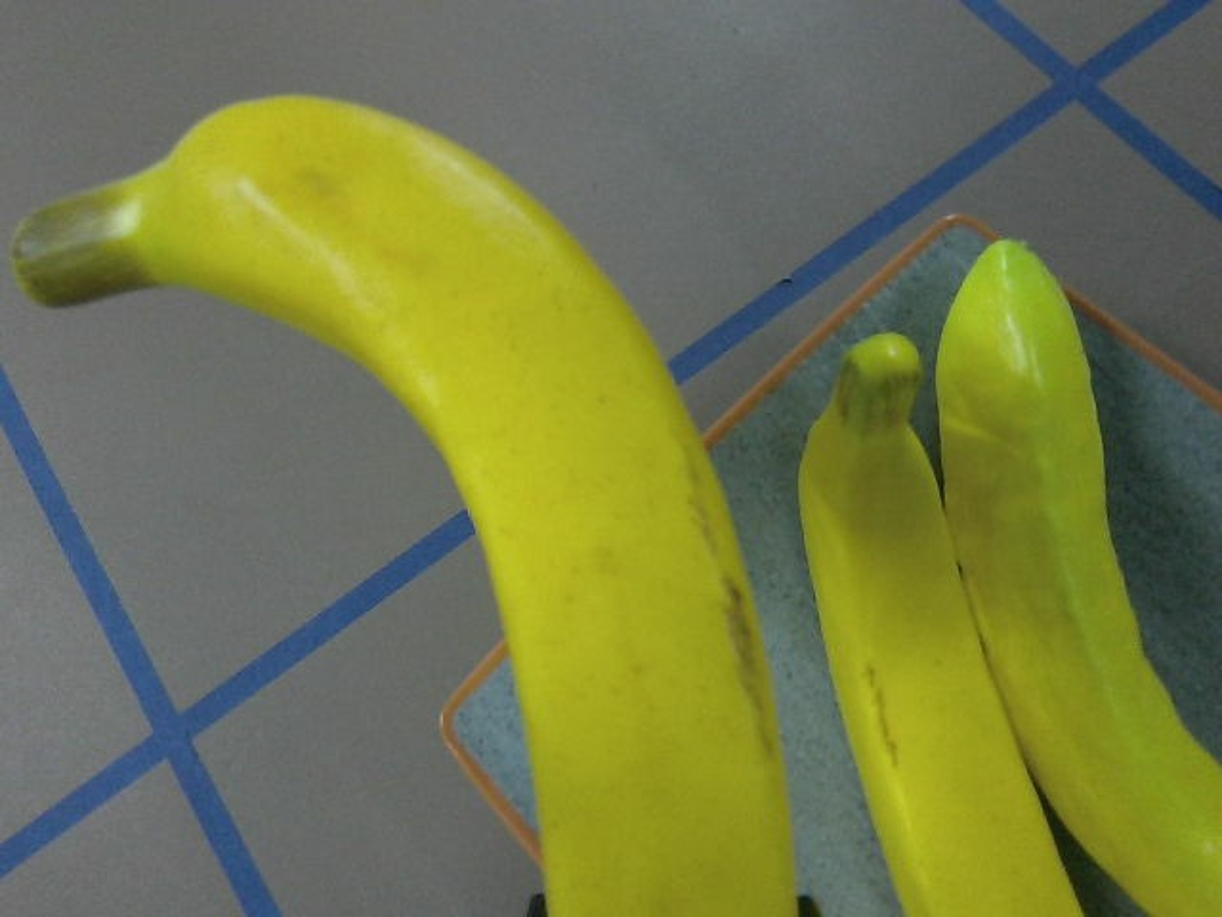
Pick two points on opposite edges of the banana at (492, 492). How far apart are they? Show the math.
True span ≈ 14.9 cm
Endpoints: (189, 132), (791, 848)
Span in pixels = √((791 - 189)² + (848 - 132)²) = 935 px
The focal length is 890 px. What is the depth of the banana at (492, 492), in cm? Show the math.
Distance from the camera = focal length · true span / span in pixels = 890 · 14.9 / 935 = 14.2 cm
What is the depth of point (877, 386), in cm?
18.7
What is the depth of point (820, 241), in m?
0.324
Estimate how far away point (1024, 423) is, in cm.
21.2
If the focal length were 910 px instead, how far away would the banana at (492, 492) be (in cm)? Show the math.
Distance from the camera = focal length · true span / span in pixels = 910 · 14.9 / 935 = 14.5 cm
